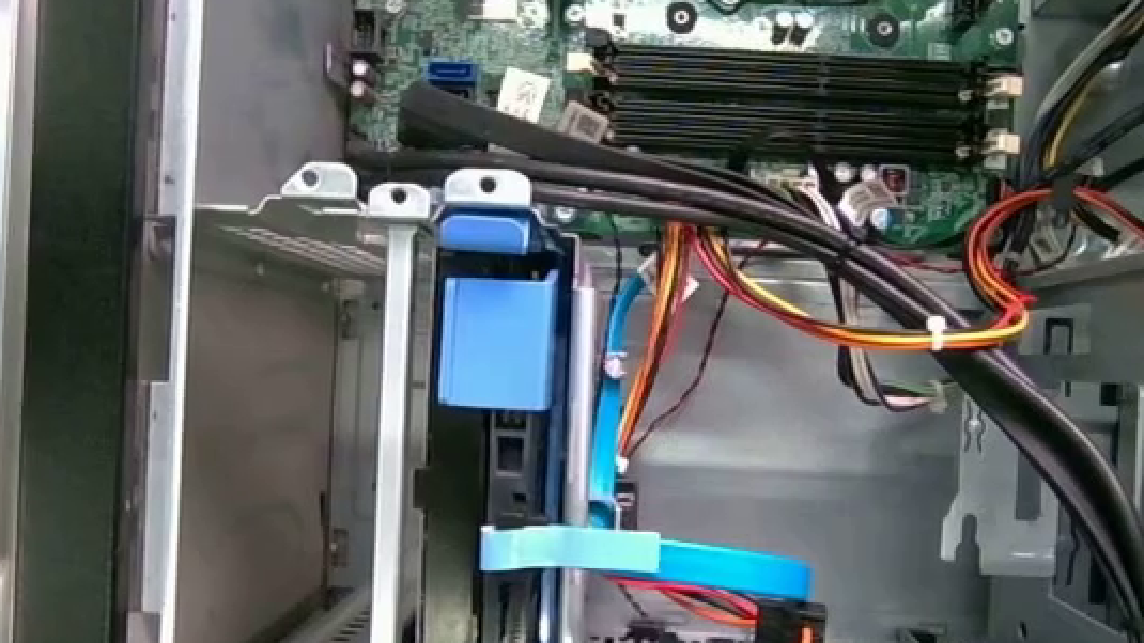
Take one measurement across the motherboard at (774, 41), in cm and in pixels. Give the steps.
Real span: about 24.2 cm
Edges: (353, 28), (1015, 49)
Span in pixels = sqrt((1015 - 353)^2 + (49 - 28)^2) = 662 px
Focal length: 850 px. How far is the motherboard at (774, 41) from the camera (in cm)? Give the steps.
Depth = focal length * real span / span in pixels = 850 * 24.2 / 662 = 31.1 cm
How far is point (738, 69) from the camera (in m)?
0.30
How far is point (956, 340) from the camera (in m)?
0.23
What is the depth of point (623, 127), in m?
0.30
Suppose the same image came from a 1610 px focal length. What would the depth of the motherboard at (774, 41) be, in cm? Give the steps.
Depth = focal length * real span / span in pixels = 1610 * 24.2 / 662 = 58.9 cm
